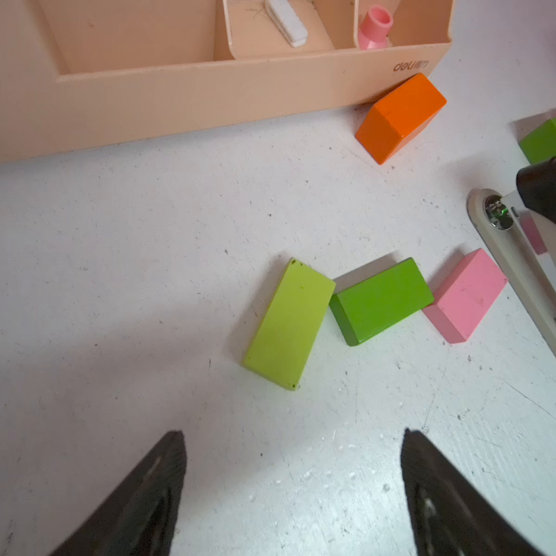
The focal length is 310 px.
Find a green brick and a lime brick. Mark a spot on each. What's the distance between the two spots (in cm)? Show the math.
Green brick: pixel (380, 300), depth ≈ 17.8 cm
Lime brick: pixel (290, 323), depth ≈ 16.0 cm
Difference across the image ≈ 5.3 cm
Depth difference = 17.8 − 16.0 = 1.8 cm
Distance = √(difference across the image² + depth difference²) = √(5.3² + 1.8²) = 5.6 cm
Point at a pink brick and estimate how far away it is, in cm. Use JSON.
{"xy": [466, 294], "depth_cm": 19.5}
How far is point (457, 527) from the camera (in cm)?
6.6
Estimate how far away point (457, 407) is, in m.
0.188
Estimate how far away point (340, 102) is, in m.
0.220
